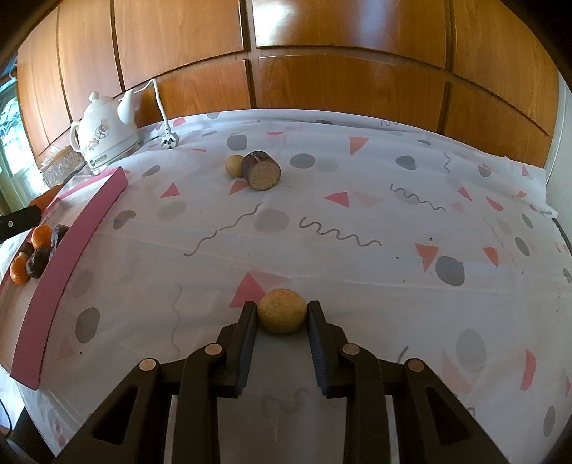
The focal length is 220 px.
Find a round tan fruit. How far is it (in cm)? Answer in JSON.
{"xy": [282, 311], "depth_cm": 10.6}
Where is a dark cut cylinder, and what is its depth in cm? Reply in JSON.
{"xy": [263, 170], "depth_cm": 19.8}
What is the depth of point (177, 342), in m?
0.11
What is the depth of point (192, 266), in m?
0.15
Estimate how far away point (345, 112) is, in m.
0.35
